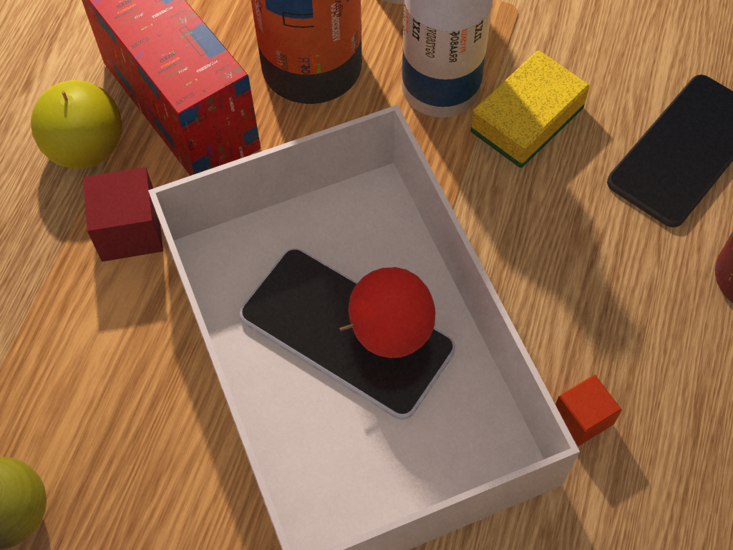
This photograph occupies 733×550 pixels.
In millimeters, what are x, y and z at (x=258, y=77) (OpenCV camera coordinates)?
(-94, -171, 939)

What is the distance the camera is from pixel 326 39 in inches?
33.72

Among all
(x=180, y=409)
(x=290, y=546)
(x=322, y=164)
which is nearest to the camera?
(x=290, y=546)

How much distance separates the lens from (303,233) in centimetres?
86.3

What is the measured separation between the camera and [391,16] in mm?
969

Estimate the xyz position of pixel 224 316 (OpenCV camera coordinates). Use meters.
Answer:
(-0.109, 0.032, 0.830)

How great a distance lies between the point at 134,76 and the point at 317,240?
19.5cm

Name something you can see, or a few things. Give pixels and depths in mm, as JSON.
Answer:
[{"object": "box", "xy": [178, 79], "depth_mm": 816}]

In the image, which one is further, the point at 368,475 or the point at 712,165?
the point at 712,165

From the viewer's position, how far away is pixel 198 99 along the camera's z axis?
0.81m

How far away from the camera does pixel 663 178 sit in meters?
0.88

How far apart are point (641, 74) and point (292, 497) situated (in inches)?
18.63

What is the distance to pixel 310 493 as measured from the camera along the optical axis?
765 millimetres

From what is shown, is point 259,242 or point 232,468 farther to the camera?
point 259,242

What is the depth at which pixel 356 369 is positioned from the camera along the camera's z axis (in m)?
0.80

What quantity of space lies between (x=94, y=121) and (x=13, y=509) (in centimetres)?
30.7

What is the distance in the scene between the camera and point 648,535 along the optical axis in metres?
0.75

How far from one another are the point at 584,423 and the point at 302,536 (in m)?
0.21
